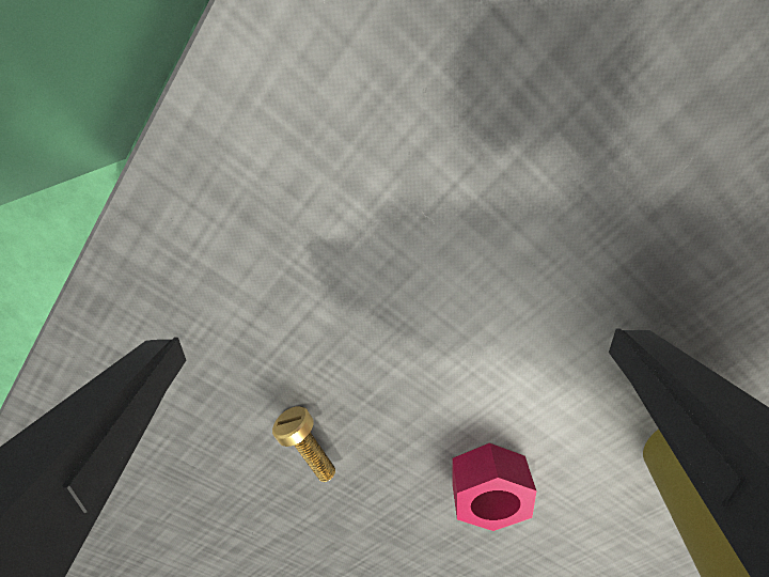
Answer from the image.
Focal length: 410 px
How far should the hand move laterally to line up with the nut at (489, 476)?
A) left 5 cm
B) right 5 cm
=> B
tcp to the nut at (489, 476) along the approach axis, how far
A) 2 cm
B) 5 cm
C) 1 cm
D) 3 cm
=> B
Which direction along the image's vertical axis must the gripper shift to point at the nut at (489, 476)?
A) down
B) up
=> A
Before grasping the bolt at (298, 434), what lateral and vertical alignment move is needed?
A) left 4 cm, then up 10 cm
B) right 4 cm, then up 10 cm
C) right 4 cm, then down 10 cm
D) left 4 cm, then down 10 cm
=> D
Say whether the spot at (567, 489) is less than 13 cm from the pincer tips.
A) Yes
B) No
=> B
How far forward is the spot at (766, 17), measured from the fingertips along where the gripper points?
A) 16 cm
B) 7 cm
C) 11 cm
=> B
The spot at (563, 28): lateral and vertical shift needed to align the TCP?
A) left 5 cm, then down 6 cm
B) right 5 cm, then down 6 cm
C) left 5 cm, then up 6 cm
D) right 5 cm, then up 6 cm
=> D
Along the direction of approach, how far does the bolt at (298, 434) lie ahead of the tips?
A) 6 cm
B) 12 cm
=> A
